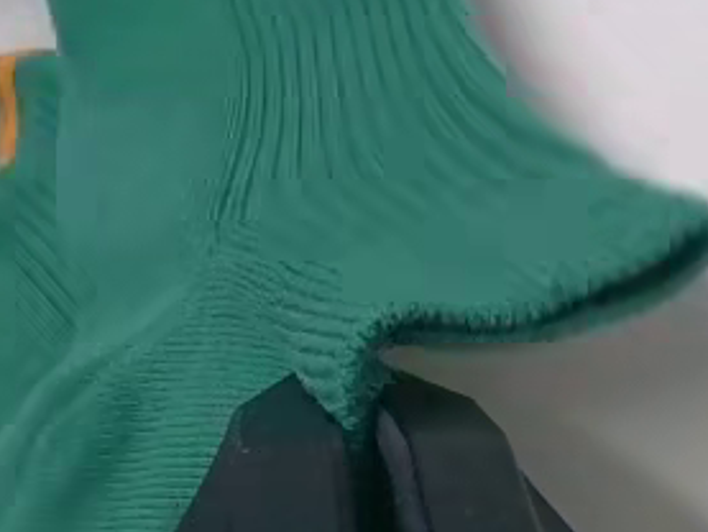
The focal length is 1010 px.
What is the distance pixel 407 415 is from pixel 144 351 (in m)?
0.07

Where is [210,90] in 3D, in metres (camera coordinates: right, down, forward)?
(-0.025, -0.030, 0.173)

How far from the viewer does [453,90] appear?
0.479 ft

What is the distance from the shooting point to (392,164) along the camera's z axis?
0.14m

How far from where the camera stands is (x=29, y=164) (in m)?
0.20

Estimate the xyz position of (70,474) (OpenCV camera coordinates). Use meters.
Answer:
(-0.041, 0.030, 0.138)

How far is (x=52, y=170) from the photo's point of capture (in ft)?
0.64

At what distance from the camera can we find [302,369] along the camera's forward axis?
0.09m

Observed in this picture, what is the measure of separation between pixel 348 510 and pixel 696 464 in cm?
7.9

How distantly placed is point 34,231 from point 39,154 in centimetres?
1.8

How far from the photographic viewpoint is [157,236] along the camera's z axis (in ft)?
0.53

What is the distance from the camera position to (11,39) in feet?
0.78

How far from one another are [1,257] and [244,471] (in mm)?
135

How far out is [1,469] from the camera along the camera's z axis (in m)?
0.15

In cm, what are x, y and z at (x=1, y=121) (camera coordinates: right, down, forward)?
(-7.5, -3.0, 20.6)

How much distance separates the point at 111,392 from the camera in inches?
5.39

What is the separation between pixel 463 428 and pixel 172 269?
0.286ft
